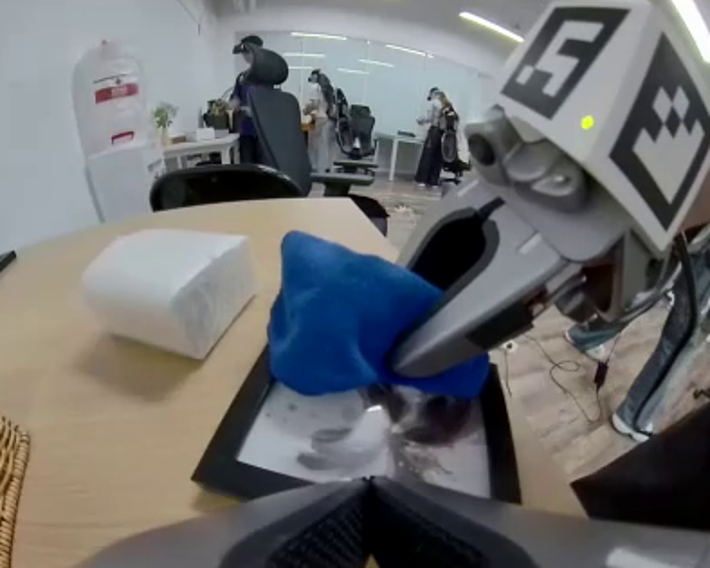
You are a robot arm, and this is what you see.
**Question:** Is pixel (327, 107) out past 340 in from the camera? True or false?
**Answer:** False

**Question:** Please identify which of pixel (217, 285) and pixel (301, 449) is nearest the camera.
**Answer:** Pixel (301, 449)

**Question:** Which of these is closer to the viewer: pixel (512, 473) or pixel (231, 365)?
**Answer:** Pixel (512, 473)

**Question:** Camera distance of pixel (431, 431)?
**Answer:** 4.9 in

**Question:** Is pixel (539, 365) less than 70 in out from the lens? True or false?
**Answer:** True

